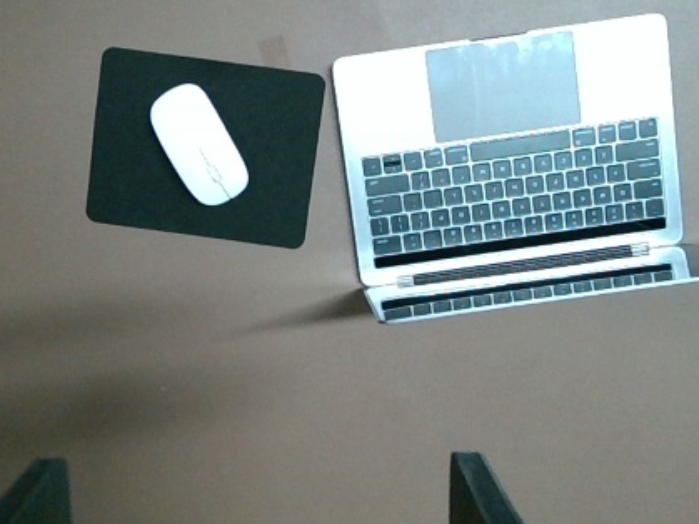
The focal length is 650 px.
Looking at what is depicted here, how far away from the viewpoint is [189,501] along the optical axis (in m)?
0.637

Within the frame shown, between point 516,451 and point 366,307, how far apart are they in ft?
0.669

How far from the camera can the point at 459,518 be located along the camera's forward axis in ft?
0.475

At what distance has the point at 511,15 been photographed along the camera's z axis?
0.582 meters

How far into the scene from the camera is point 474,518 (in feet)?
0.427

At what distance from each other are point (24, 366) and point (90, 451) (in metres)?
0.105

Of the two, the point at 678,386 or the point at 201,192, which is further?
the point at 678,386

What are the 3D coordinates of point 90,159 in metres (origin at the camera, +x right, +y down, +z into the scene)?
(-0.240, -0.095, 0.580)

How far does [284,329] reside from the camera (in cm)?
61.6

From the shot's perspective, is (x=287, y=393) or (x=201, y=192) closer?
(x=201, y=192)

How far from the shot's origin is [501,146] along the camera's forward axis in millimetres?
594

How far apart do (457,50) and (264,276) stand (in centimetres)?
27.1

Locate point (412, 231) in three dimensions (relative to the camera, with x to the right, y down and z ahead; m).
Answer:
(0.058, -0.029, 0.602)

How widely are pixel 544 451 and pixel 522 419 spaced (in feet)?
0.128

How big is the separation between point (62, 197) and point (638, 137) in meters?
0.534

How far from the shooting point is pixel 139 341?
0.610 metres

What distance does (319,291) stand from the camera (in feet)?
2.008

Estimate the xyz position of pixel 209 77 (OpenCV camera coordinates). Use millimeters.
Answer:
(-128, -168, 575)

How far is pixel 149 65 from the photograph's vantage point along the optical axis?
0.570 metres

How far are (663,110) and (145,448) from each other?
0.579m

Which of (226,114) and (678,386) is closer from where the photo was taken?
(226,114)
